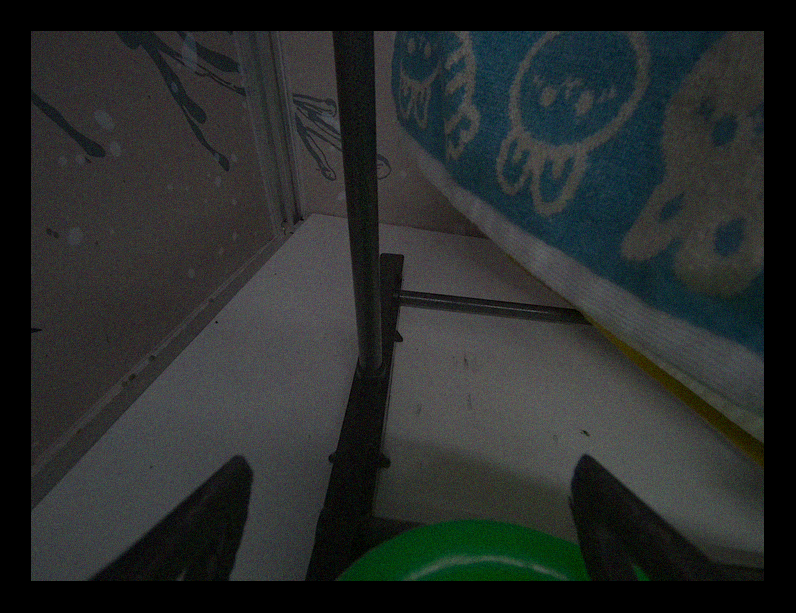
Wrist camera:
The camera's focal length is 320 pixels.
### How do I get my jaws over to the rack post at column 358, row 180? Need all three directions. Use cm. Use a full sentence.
To land the fingertips on the rack post at column 358, row 180, translate the gripper 2.4 cm left, 6.0 cm up and 9.7 cm forward.

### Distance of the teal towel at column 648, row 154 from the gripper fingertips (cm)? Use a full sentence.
The gap between the jaw tips and the teal towel at column 648, row 154 is about 14.8 cm.

